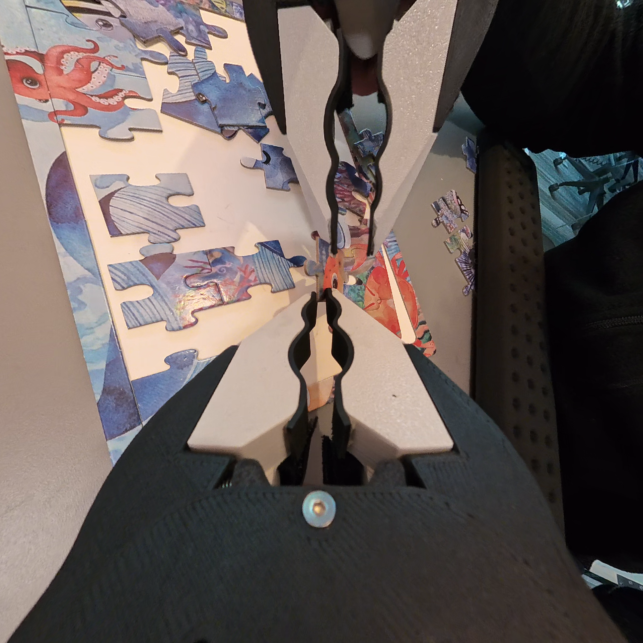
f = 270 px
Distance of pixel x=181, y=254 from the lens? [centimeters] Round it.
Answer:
Its depth is about 15 centimeters.
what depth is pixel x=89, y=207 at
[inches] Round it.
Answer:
Estimated at 5 inches.
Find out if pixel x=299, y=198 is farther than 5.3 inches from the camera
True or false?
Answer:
true
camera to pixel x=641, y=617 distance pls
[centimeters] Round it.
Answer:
It's 18 centimeters away.
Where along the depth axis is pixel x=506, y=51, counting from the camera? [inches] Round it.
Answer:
Roughly 9 inches from the viewpoint.
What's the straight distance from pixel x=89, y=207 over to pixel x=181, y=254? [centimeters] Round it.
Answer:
Estimated: 5 centimeters.
